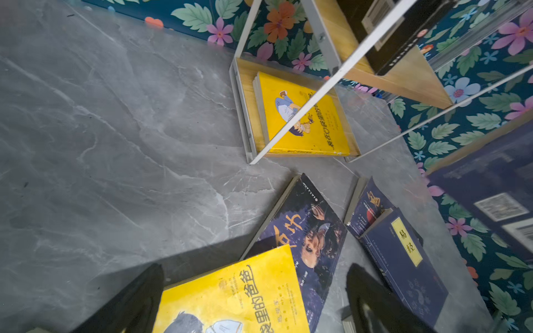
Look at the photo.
The end effector reaches the yellow book located at 247,297 with its fingertips after moving 0.9 centimetres left, 14.4 centimetres down and 7.6 centimetres forward.
Measured sideways from the fingers, the position of the black-backed book located at 302,223 is 8.3 centimetres right.
